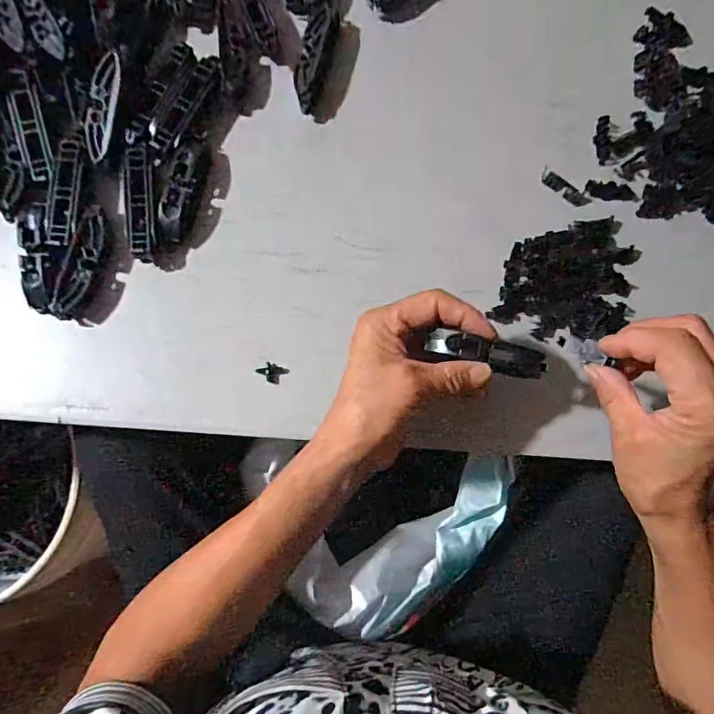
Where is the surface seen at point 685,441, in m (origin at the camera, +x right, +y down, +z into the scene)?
(0.167, 0.043, 0.232)

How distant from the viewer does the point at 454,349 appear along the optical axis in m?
0.304

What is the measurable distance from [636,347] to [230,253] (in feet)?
0.955

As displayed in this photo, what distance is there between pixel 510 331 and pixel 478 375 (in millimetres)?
89

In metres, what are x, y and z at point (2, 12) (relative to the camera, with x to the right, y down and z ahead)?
(-0.232, -0.224, 0.401)

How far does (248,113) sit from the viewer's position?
41.5 centimetres

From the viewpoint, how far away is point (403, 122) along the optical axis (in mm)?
418

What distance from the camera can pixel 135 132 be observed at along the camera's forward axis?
39.8 centimetres

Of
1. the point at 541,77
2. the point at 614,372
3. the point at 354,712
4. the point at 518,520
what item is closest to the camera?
the point at 354,712

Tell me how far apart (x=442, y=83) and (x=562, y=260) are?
171mm

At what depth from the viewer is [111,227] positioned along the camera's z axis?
0.392m

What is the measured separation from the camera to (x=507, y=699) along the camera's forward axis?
9.37 inches

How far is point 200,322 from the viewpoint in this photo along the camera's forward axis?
15.44 inches

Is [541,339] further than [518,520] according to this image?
No

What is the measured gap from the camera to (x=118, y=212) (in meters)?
0.392

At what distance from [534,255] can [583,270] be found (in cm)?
3.8

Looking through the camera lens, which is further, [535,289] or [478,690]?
[535,289]

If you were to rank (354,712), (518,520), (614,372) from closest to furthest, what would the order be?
(354,712), (614,372), (518,520)

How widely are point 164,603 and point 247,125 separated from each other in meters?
0.342

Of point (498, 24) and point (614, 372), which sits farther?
point (498, 24)

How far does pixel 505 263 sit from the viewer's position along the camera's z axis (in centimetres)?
37.8

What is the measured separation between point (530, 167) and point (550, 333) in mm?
130

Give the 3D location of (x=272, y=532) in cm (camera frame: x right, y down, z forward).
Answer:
(-4.9, 10.5, 29.1)
